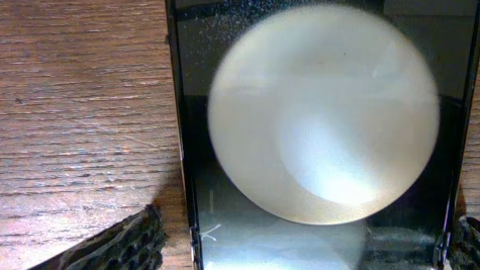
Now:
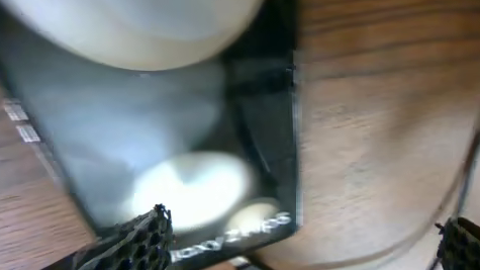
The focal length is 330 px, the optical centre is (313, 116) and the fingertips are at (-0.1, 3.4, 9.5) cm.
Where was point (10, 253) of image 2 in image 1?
out of view
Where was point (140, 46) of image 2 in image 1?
[299, 201]
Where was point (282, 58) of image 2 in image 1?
[430, 235]
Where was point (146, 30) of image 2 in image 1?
[307, 189]
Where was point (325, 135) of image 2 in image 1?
out of view
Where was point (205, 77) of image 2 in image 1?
[345, 238]
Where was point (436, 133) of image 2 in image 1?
out of view
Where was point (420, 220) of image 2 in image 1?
out of view
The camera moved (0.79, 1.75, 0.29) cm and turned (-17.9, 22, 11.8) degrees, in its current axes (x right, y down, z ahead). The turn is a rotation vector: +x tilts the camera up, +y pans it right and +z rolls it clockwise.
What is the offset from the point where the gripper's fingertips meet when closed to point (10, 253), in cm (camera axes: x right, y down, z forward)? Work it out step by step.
In image 1: out of view, so can't triangulate
Depth ≈ 10.2 cm
Right of the camera = (x - centre x) × depth / focal length = (10 - 313) × 10.2 / 330 = -9.4 cm
Down from the camera = (y - centre y) × depth / focal length = (253 - 116) × 10.2 / 330 = 4.2 cm
From the fingertips = (right, down, depth) - fingertips = (-9.4, 4.2, 10.2) - (-0.1, 3.4, 9.5) = (-9.3, 0.8, 0.7) cm
Between the fingers? no
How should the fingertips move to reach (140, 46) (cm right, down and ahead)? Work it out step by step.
In image 1: (299, 201)
Lens distortion: small
Without the rotation = (299, 201) rotated by (17.9, -22, -11.8) degrees = (174, 113)
Shift in y = 113 - 46 = 67 px
Pixels from centre = 113 - 116 = -3 px
Depth = (focal length × move down - pixels from centre × move ahead) / shift = (330 × 1.75 - (-3) × 0.29) / 67 = (577.5 - (-0.87)) / 67 = 578.37 / 67 = 8.6 cm
Right of the camera = (x - centre x) × depth / focal length = (140 - 313) × 8.6 / 330 = -4.5 cm
Down from the camera = (y - centre y) × depth / focal length = (46 - 116) × 8.6 / 330 = -1.8 cm
From the fingertips = (right, down, depth) - fingertips = (-4.5, -1.8, 8.6) - (-0.1, 3.4, 9.5) = (-4.4, -5.2, -0.9) cm
Between the fingers? no
